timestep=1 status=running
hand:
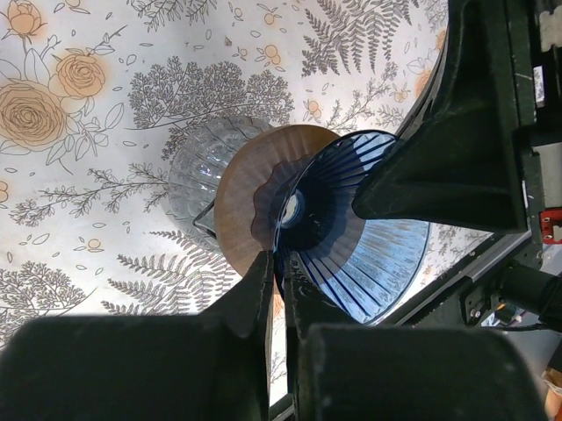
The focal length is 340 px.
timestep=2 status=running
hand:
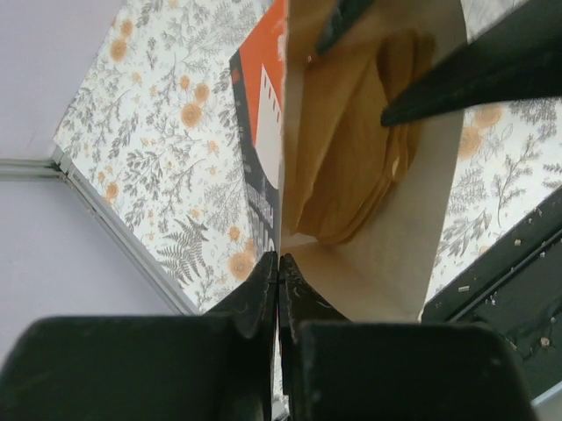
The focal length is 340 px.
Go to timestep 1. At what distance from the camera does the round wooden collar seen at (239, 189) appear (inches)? About 6.9 inches.
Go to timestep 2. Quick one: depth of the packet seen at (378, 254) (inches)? It's roughly 5.8 inches from the lens.
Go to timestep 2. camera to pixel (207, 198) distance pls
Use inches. Its depth is about 22.4 inches.
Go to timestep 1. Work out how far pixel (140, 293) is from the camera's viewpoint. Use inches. It's 10.6 inches away.
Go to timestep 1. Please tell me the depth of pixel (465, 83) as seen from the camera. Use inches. Somewhere near 4.3 inches.
